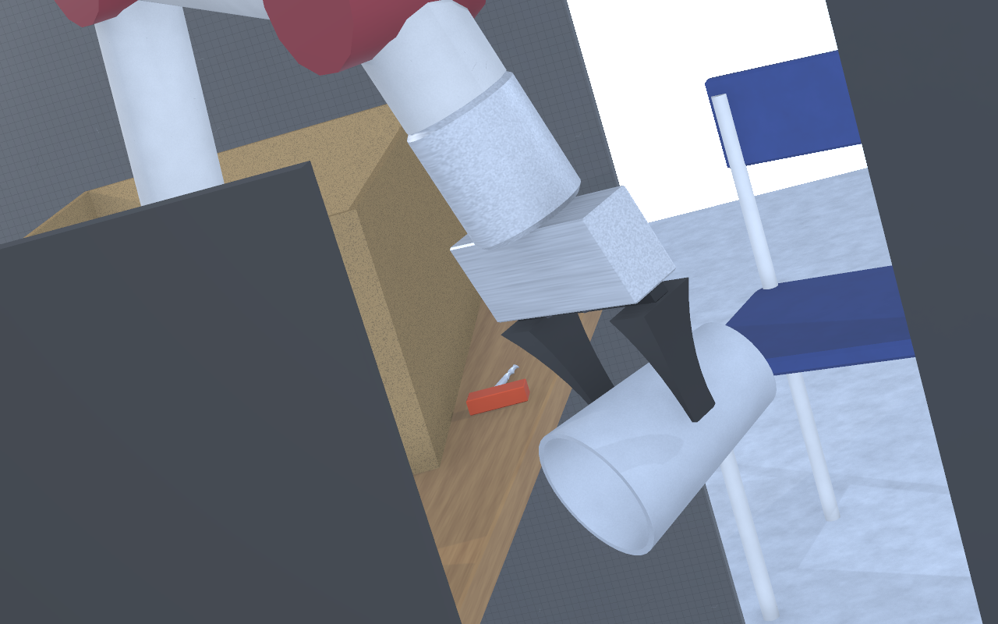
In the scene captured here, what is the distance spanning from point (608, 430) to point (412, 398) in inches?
24.35

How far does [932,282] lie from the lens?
2.662m

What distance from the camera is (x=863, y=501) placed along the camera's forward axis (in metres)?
3.493

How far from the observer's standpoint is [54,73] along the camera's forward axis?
220.0 centimetres

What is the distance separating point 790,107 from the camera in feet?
10.550

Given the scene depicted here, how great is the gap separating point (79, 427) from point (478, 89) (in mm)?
433

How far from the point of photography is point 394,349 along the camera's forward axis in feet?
4.829

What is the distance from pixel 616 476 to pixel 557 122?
121.9cm

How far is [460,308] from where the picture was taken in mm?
1834

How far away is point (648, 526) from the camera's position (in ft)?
2.992

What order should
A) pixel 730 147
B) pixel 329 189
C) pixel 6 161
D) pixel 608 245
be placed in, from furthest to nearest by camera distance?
pixel 730 147 → pixel 6 161 → pixel 329 189 → pixel 608 245

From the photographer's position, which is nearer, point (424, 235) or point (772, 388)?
point (772, 388)

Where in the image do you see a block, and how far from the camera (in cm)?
(497, 397), 159.9 cm

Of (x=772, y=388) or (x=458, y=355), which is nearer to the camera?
(x=772, y=388)

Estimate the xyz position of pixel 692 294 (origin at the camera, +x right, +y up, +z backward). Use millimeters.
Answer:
(542, 49, -5227)

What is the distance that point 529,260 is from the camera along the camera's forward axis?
2.900 ft

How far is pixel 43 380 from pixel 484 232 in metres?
0.402

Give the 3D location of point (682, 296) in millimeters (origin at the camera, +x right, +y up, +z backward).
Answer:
(84, 7, -852)
